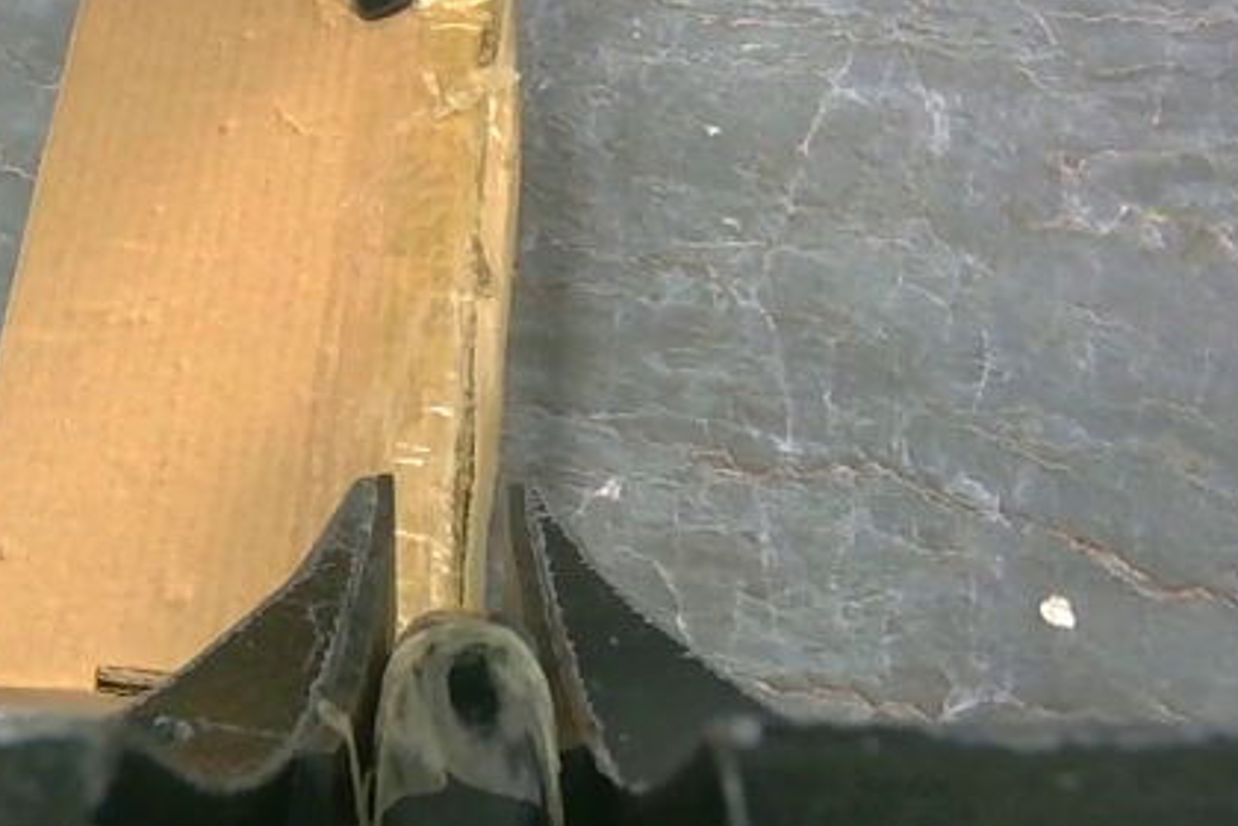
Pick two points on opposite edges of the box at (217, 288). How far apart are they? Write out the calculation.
Physical size ≈ 10.0 cm
Edge pixels: (15, 269), (508, 317)
Size in pixels = √((508 − 15)² + (317 − 269)²) = 495 px
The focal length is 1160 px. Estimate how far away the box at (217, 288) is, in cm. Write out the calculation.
Distance from the camera = focal length × physical size / size in pixels = 1160 × 10.0 / 495 = 23.4 cm
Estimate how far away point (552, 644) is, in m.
0.10
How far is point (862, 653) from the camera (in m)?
0.24
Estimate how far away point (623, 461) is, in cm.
26.0
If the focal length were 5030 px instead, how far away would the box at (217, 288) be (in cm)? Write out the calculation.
Distance from the camera = focal length × physical size / size in pixels = 5030 × 10.0 / 495 = 101.6 cm
